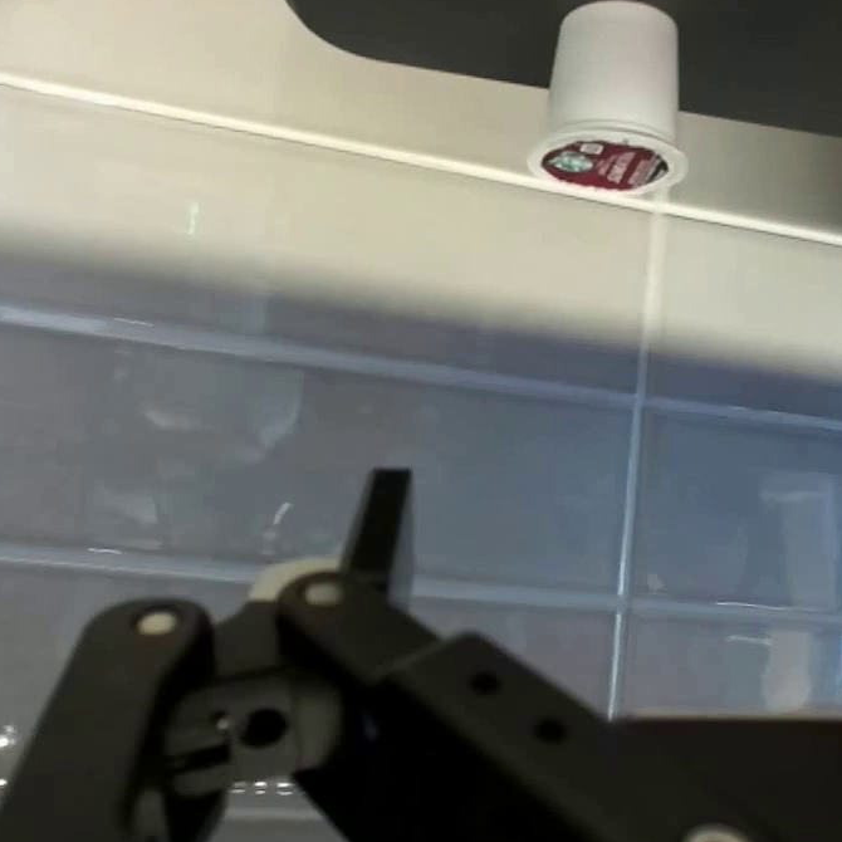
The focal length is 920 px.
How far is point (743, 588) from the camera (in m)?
0.48
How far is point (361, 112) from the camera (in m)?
0.46
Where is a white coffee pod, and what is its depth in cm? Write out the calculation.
Location: (613, 91)
Edge pixels: (602, 191), (644, 4)
Apparent size = sqrt((644 - 602)^2 + (191 - 4)^2) = 192 px
Actual size ≈ 5.9 cm
Depth = focal length * actual size / apparent size = 920 * 5.9 / 192 = 28.3 cm
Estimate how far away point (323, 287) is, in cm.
44.6
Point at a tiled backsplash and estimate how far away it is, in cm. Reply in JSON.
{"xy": [175, 454], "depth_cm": 42.2}
